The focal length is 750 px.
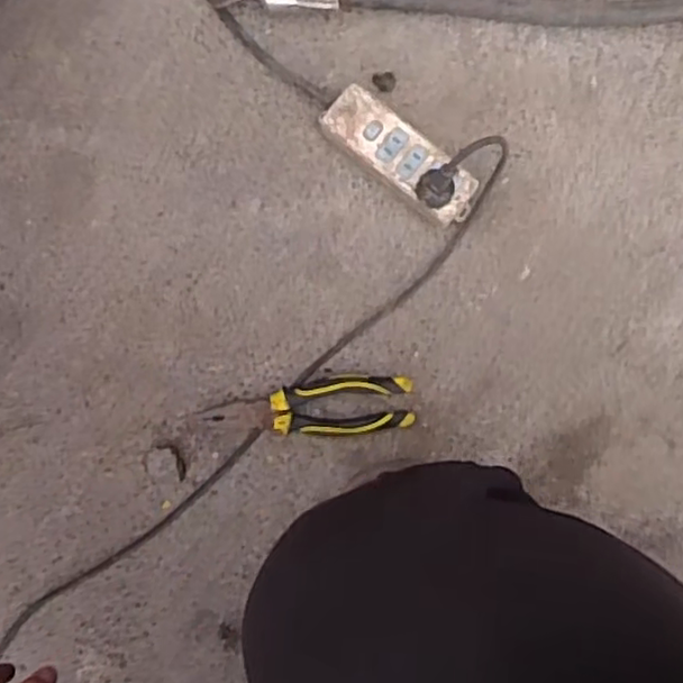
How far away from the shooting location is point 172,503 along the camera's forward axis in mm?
722

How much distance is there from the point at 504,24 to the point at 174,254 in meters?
0.389

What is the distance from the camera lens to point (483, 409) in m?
0.723

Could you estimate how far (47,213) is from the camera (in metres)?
0.724

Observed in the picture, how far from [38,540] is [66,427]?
0.113 meters

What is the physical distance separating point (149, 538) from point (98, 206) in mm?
324

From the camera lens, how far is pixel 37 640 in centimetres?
71.3

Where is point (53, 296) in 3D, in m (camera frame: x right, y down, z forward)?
(-0.277, -0.044, 0.725)

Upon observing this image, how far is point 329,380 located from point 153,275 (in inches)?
7.77

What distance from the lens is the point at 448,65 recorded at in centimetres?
73.3

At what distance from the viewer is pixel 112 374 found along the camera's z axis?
0.724 m

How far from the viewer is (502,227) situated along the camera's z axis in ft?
2.396

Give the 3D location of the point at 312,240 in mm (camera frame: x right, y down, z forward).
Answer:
(-28, -97, 730)

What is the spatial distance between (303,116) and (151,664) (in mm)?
551

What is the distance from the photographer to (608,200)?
73.2 cm

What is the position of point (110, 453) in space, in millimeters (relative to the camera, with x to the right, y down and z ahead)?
(-221, 107, 719)

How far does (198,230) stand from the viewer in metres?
0.725

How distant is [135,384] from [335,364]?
0.636 feet
